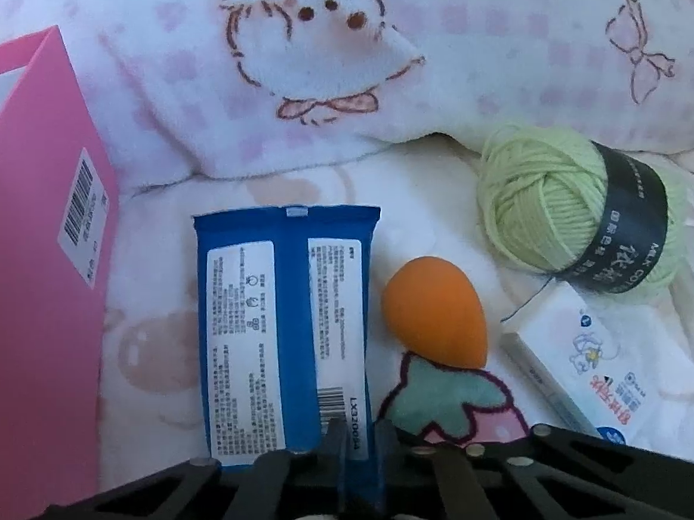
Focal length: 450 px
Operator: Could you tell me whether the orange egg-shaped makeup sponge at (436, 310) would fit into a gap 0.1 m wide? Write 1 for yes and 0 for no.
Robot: 1
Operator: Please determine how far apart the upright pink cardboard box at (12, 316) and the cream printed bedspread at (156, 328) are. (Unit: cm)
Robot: 8.4 cm
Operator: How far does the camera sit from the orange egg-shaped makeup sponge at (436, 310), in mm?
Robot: 175 mm
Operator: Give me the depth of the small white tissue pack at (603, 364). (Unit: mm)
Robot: 180 mm
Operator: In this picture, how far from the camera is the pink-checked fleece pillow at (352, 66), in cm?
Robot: 19.2 cm
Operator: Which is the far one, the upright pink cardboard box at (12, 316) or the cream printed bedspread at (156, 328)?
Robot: The cream printed bedspread
